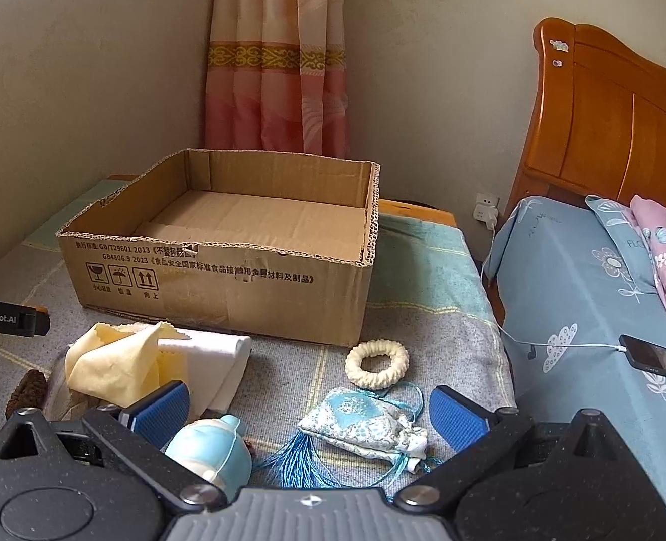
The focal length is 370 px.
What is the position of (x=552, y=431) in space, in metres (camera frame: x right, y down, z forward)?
(0.058, 0.041, 0.079)

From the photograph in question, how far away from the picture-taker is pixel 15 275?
0.306 metres

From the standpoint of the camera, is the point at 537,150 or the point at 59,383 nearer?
the point at 59,383

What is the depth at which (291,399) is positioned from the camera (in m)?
0.240

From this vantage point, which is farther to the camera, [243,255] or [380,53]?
[380,53]

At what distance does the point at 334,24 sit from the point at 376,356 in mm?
891

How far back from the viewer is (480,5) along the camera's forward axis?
0.913m

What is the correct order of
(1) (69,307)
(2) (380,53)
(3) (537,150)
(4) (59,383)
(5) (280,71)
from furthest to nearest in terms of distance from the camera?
(2) (380,53), (3) (537,150), (5) (280,71), (1) (69,307), (4) (59,383)

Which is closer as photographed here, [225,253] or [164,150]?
[225,253]

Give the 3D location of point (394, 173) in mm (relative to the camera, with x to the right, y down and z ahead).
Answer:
(215, -341, 1272)

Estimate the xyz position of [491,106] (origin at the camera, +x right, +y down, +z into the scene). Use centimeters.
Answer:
(53.5, -55.8, 109.2)

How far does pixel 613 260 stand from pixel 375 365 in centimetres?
84.0

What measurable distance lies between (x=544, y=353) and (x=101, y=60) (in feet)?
3.313

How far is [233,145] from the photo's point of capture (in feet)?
2.848

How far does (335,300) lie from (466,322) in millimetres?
134

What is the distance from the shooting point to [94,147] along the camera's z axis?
49.4 cm

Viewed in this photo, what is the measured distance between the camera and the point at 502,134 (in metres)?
1.134

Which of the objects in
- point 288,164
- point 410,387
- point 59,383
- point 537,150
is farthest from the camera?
point 537,150

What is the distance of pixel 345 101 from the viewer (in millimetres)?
988

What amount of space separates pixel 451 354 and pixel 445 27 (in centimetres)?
113.7

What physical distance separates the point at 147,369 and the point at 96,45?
0.548 metres

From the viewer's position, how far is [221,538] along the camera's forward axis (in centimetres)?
4.2

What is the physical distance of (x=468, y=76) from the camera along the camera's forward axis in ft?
3.458
